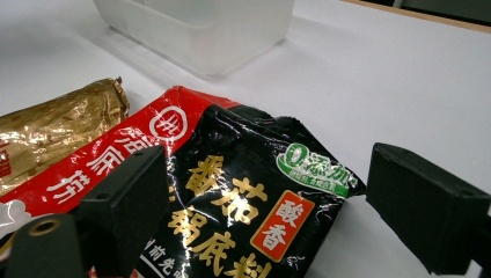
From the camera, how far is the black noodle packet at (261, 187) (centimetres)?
12.8 cm, roughly.
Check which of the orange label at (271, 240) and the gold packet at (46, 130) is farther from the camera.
It would be the gold packet.
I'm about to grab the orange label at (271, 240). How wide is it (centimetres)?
Best guess: 1.5 cm.
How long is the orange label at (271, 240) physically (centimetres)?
Maybe 3.1 cm.
